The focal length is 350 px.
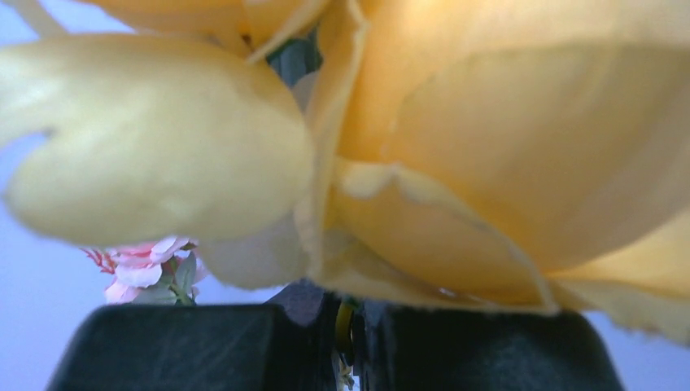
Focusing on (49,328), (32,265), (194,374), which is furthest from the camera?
(49,328)

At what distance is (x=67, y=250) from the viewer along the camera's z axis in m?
0.401

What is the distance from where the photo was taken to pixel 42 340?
44.9 cm

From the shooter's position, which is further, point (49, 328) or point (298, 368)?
point (49, 328)

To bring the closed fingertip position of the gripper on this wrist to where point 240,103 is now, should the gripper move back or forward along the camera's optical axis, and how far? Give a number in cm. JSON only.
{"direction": "back", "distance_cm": 8.5}

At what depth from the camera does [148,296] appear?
9.47 inches

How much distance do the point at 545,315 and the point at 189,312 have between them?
3.4 cm

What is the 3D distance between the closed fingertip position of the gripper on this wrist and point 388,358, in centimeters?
11.7

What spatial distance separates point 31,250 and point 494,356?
0.513m

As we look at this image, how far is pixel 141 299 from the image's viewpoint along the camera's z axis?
0.781 feet

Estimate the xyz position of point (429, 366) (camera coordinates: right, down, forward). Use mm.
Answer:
(7, 14, 30)

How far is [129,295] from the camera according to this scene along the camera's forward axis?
0.787 feet

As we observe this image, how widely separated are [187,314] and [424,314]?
2.3cm

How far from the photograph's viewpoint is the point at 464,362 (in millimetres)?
30

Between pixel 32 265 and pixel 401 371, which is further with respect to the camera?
pixel 32 265

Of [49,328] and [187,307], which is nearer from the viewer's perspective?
[187,307]

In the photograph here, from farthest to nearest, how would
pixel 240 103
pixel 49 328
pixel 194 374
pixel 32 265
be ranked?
pixel 49 328 → pixel 32 265 → pixel 240 103 → pixel 194 374

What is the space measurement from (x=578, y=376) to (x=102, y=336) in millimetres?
42

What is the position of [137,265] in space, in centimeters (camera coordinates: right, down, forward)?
(-13.6, 4.2, 22.5)

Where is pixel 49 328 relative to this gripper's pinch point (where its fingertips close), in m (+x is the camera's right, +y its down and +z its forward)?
(-0.380, 0.146, 0.294)

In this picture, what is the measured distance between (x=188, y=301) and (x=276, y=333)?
0.265 metres

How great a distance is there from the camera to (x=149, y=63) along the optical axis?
6.1 centimetres

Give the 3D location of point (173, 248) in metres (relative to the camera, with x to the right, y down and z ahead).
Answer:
(-0.119, 0.033, 0.238)

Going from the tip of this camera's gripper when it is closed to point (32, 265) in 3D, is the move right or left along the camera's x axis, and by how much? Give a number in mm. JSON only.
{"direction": "left", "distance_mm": 360}

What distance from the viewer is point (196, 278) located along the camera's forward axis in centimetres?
27.1

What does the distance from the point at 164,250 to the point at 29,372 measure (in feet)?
1.418

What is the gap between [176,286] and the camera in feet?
0.829
